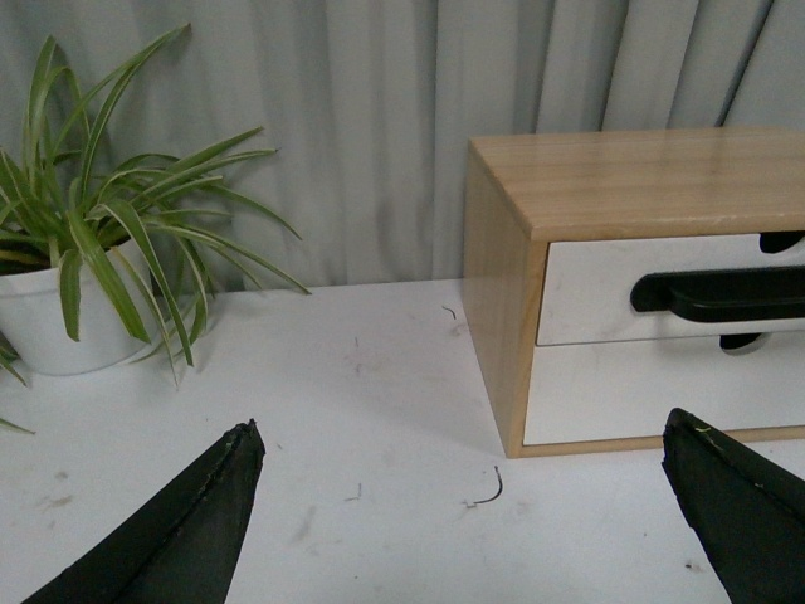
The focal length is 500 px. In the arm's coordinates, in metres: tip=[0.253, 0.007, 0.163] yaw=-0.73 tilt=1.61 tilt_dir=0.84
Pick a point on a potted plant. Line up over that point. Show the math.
Potted plant: at (76, 283)
Where the gripper would land: below the picture
Offset right in the picture ≈ -0.264 m
Offset up in the picture ≈ 0.277 m
Picture right, in the arm's axes = (cos(yaw), sin(yaw)) = (cos(-0.73), sin(-0.73)) = (0.745, -0.667)
Picture up, in the arm's axes = (-sin(yaw), cos(yaw)) = (0.667, 0.745)
Move = offset right · picture right + offset up · picture up = -0.264 · (0.745, -0.667) + 0.277 · (0.667, 0.745) = (-0.012, 0.382) m
Target = tip + move = (0.253, 0.007) + (-0.012, 0.382) = (0.241, 0.389) m
Distance to move = √((-0.012)² + 0.382²) = 0.382 m
Lined up already (within 0.02 m)? 0.382 ≥ 0.02, so no
